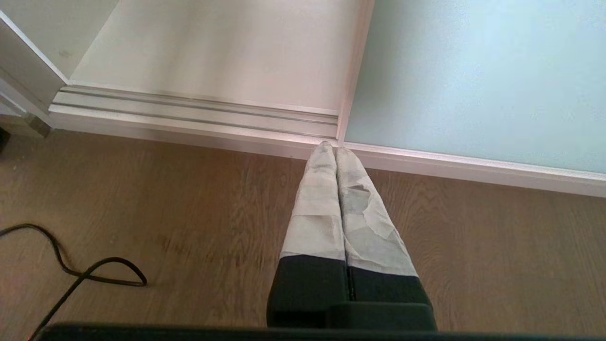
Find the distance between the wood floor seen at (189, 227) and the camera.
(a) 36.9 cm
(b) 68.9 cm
(b) 68.9 cm
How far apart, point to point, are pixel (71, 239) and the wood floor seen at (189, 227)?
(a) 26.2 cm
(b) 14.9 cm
(a) 26.2 cm
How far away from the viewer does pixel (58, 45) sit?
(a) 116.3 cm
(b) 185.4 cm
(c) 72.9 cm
(c) 72.9 cm
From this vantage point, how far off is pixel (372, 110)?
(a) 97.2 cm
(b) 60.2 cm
(b) 60.2 cm
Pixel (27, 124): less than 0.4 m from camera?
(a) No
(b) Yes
(a) No
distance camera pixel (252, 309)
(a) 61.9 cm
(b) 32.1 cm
(a) 61.9 cm
